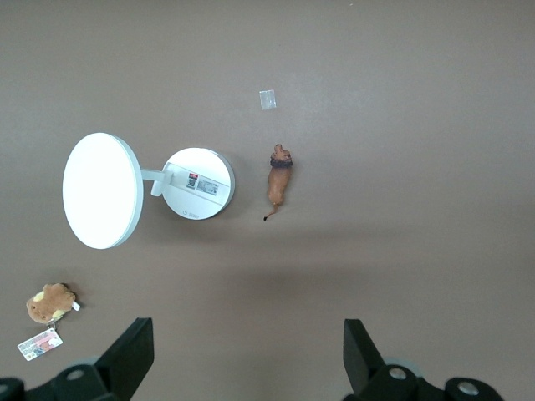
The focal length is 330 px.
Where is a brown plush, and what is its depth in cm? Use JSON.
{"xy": [48, 305], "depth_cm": 57.3}
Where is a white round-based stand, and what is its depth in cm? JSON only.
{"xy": [104, 175], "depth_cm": 31.7}
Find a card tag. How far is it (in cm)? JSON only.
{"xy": [45, 342], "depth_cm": 61.6}
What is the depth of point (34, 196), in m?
0.585
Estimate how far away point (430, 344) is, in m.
0.561
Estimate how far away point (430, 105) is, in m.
0.511
